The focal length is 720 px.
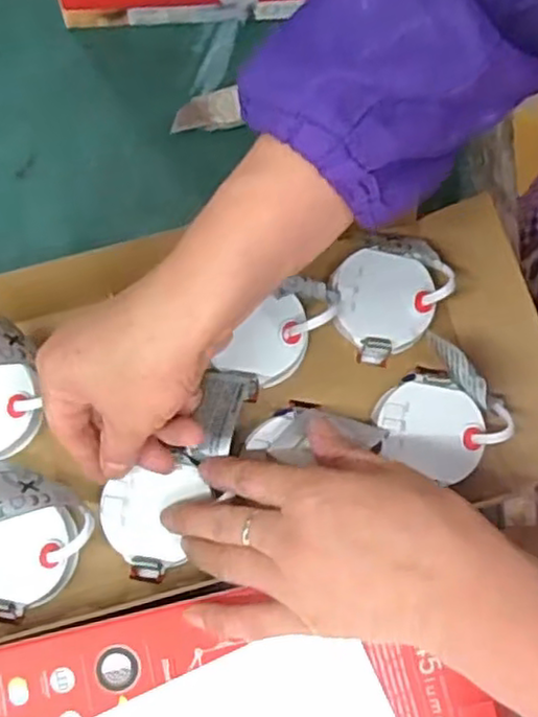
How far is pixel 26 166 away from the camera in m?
0.454

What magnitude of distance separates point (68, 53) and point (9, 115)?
5.6 centimetres

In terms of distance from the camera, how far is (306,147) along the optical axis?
0.887ft

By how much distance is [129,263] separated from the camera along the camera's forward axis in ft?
1.283

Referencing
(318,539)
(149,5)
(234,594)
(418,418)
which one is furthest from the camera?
(149,5)

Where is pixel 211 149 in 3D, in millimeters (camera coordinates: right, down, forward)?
(-37, -131, 465)

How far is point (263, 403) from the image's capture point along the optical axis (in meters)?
0.408

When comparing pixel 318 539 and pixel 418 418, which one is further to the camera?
pixel 418 418

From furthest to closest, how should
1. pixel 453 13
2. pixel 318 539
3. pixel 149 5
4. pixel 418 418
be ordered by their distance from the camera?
pixel 149 5, pixel 418 418, pixel 318 539, pixel 453 13

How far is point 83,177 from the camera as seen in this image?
1.494 feet

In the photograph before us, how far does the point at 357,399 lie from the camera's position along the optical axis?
0.411m

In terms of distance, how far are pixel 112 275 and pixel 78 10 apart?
0.190m

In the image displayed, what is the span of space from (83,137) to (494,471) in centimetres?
32.7

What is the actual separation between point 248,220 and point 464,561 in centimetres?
15.4

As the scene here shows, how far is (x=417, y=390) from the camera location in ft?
1.320

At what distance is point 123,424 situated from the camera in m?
0.315

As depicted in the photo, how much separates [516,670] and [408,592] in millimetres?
47

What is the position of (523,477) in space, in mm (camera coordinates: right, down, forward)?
(144, 68, 410)

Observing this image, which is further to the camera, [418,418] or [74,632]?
[418,418]

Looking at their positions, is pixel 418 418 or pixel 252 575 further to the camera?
pixel 418 418

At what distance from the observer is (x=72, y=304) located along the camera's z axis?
410mm

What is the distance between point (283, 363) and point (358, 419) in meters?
0.053

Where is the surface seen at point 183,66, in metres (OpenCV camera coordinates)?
(-0.057, -0.191, 0.485)
